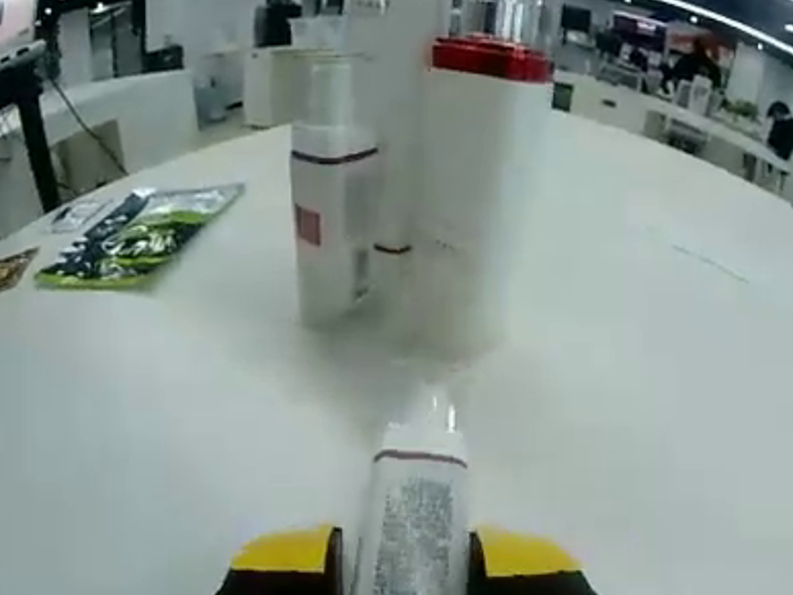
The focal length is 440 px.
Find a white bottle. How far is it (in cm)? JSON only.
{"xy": [337, 152], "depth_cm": 14.6}
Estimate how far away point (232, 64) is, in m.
3.326
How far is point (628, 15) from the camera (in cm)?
313.7
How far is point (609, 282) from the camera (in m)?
0.262
